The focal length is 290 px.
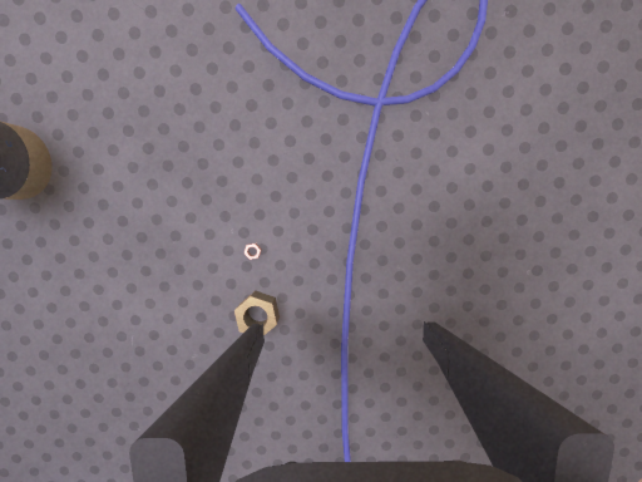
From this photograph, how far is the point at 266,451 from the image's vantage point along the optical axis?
0.723ft

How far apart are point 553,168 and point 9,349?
0.40 metres

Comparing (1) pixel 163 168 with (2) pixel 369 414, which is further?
(2) pixel 369 414

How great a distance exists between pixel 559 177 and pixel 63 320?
0.36 meters

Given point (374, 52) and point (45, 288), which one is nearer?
point (374, 52)

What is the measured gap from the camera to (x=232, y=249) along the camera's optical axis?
201 millimetres

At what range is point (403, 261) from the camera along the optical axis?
0.20 meters

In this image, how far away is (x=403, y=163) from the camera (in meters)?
0.19

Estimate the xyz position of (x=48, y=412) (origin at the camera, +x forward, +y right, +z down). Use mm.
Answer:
(218, -204, 128)

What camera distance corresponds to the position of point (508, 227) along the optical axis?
0.647 ft

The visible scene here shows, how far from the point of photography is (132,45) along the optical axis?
0.18 meters

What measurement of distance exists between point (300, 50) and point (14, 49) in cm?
18.3

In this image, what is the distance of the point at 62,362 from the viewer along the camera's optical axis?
213 millimetres

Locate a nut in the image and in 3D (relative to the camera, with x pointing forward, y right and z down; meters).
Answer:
(262,301), at (0.191, -0.038, 0.040)

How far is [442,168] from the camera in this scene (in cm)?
19.3

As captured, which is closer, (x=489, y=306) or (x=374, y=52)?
(x=374, y=52)

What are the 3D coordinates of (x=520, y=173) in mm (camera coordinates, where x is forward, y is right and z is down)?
(193, 132, -44)

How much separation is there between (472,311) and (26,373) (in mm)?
326
